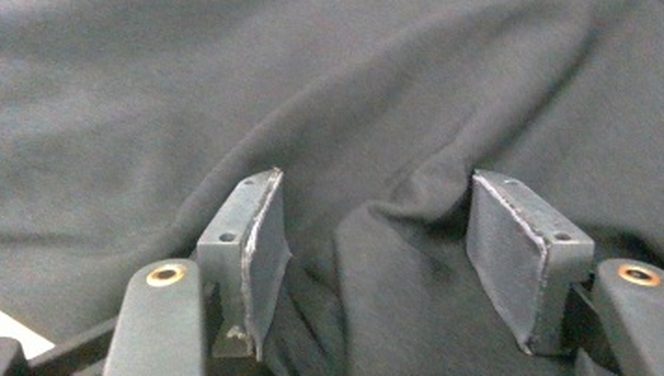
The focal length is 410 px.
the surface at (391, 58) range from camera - 13.8 cm.
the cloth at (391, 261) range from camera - 10.4 cm.
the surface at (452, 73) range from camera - 13.8 cm.
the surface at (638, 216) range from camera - 10.9 cm.
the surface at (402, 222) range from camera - 11.5 cm.
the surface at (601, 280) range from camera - 6.3 cm.
